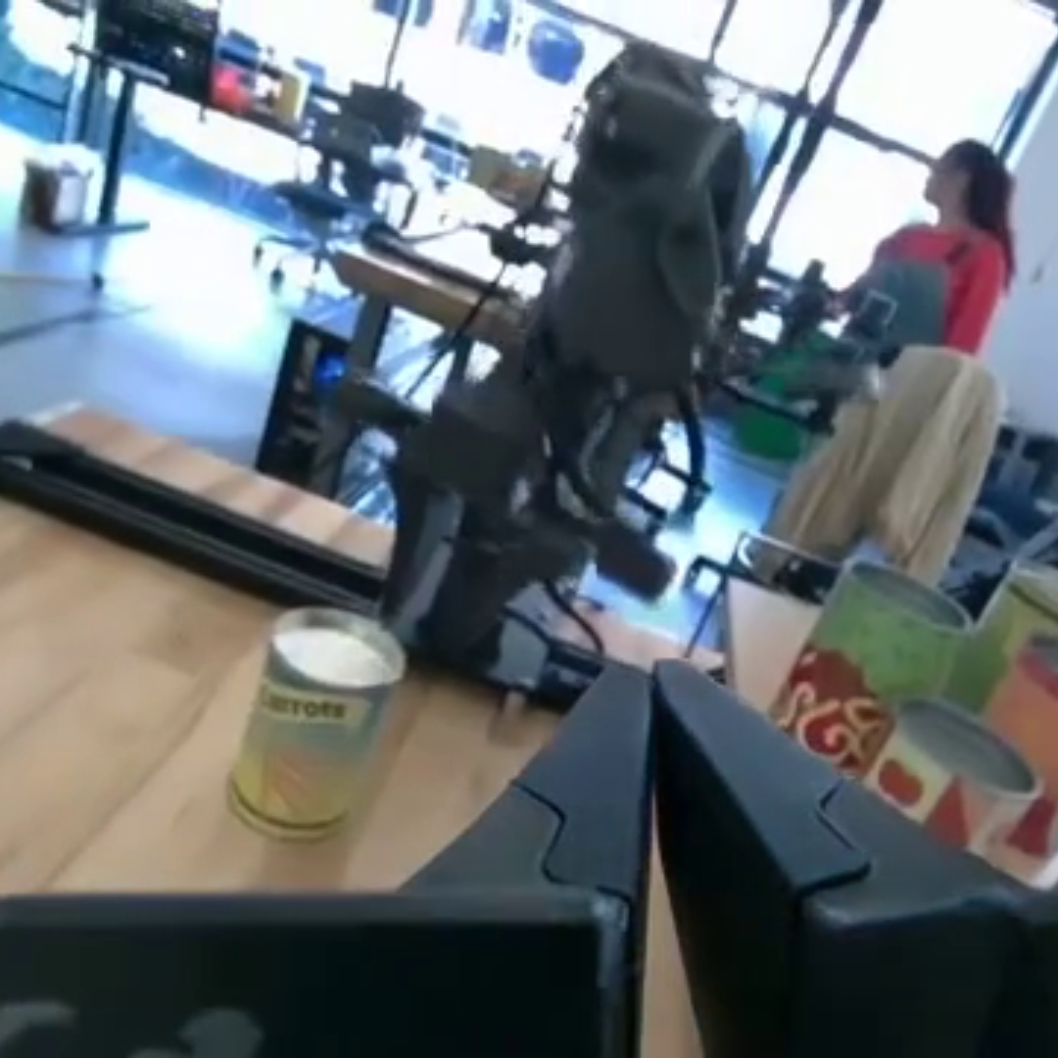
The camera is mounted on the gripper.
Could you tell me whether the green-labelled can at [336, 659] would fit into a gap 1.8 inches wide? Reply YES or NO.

NO.

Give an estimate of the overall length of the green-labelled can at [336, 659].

Approximately 4.7 inches.

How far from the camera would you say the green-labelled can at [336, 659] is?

Approximately 18.3 inches.

